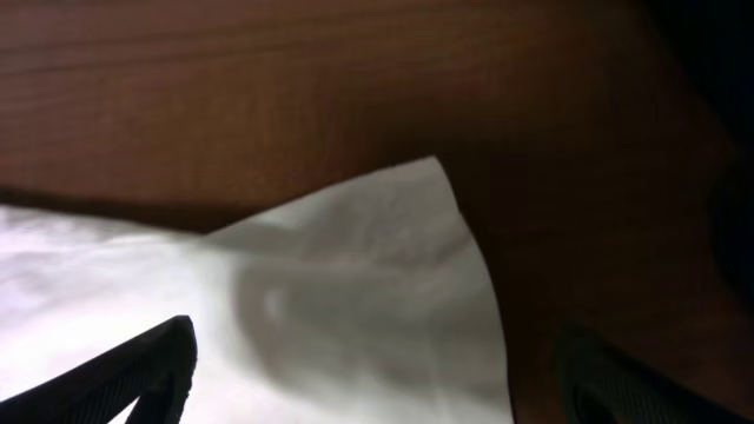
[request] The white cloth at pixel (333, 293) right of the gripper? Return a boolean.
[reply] false
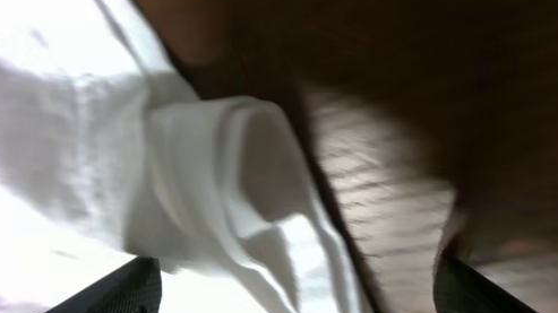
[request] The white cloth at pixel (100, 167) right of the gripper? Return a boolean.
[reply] false
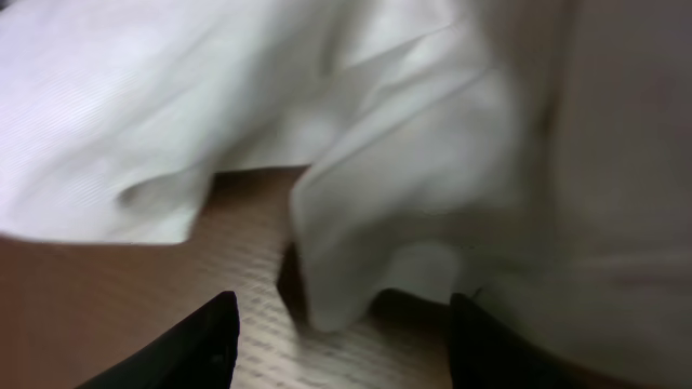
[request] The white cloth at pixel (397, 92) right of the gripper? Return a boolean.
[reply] true
